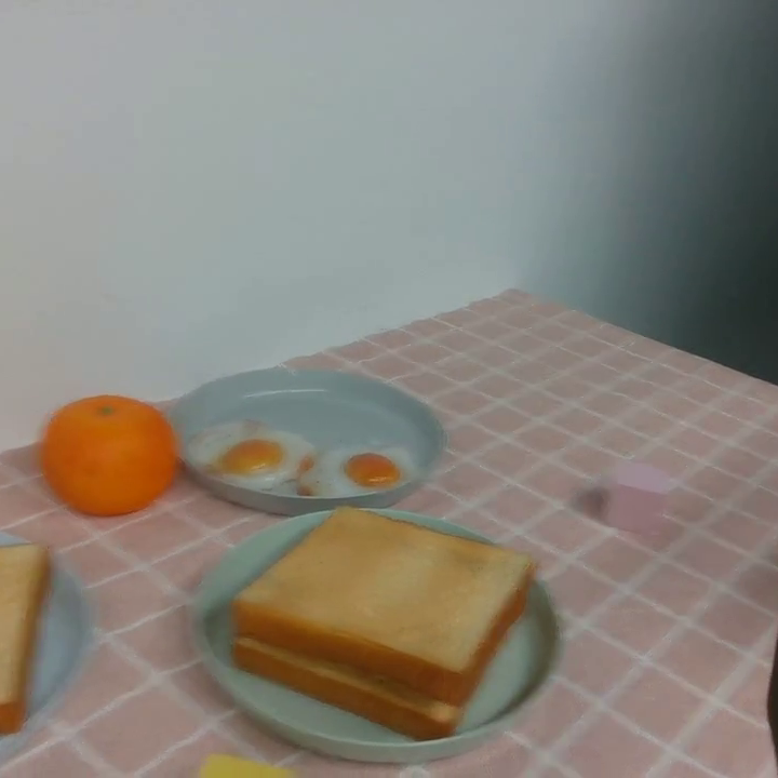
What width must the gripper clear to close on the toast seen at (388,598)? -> The real-world width of the toast seen at (388,598) is close to 12.0 cm.
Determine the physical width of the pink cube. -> From the image, the width of the pink cube is estimated at 4.1 cm.
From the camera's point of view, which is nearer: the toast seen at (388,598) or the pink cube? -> Of the pink cube and the toast seen at (388,598), the one nearer the lens is the toast.
